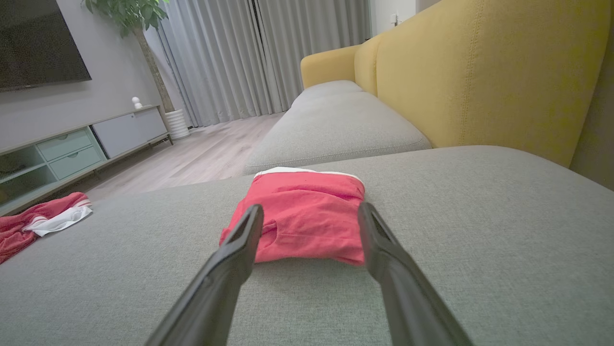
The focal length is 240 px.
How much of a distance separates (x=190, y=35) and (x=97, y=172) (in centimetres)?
241.1

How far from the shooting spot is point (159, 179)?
72.45 inches

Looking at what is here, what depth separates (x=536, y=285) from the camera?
17.9 cm

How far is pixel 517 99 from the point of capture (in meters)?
0.489

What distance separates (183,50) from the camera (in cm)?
343.2

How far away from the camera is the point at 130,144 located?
7.634 feet

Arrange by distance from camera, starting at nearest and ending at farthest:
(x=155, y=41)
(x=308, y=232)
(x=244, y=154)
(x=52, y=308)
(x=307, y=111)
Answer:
1. (x=308, y=232)
2. (x=52, y=308)
3. (x=307, y=111)
4. (x=244, y=154)
5. (x=155, y=41)

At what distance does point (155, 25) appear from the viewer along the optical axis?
266.1 cm

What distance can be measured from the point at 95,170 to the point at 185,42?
7.702 feet

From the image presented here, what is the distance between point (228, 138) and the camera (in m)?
2.697

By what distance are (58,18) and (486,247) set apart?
3.375 meters

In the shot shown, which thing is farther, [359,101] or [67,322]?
[359,101]

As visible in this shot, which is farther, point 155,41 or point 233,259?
point 155,41

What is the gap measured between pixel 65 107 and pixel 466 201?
3.095 meters

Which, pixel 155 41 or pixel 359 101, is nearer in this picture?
pixel 359 101

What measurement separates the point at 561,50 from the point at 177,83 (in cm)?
429.8

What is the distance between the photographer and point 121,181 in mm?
1984

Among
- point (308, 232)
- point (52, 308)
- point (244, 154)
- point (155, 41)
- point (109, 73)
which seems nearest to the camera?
point (308, 232)

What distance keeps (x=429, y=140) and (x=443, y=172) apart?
0.394 metres

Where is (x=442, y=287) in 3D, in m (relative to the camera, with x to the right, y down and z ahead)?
(0.113, 0.079, 0.195)

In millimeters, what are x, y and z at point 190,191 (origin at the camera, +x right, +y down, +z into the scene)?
(-237, -2, 476)

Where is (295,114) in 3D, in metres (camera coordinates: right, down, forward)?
(-0.057, -0.367, 1.117)

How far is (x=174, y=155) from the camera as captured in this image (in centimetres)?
243.8
